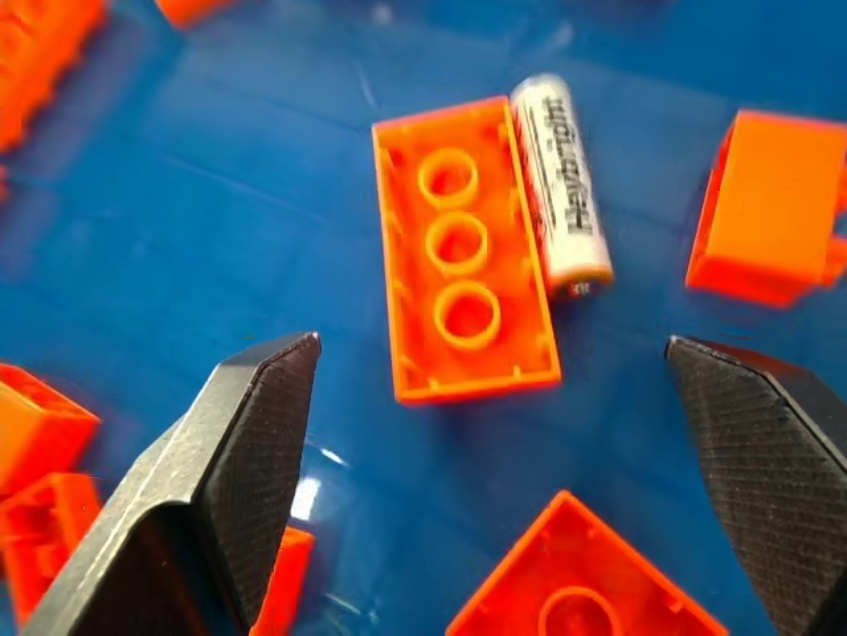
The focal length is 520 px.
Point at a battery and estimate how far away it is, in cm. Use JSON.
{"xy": [563, 180], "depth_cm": 11.1}
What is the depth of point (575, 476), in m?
0.108
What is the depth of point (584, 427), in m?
0.111
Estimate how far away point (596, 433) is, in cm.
11.0
